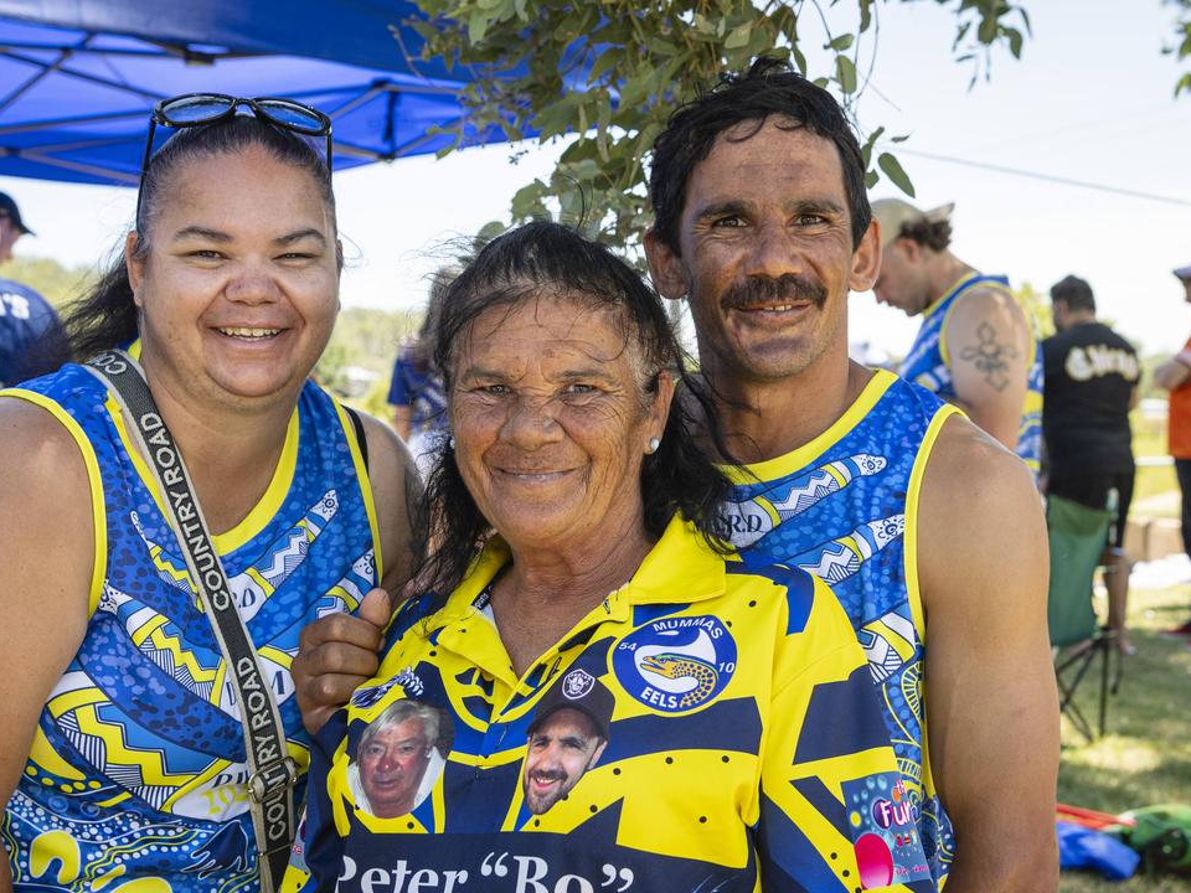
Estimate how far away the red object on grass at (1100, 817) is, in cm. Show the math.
Edges: (1055, 811), (1135, 826)
True size ≈ 34.2 cm
Size in pixels = sqrt((1135 - 1055)^2 + (826 - 811)^2) = 81 px
Focal length ≈ 1180 px
Distance = focal length * true size / size in pixels = 1180 * 34.2 / 81 = 498.2 cm
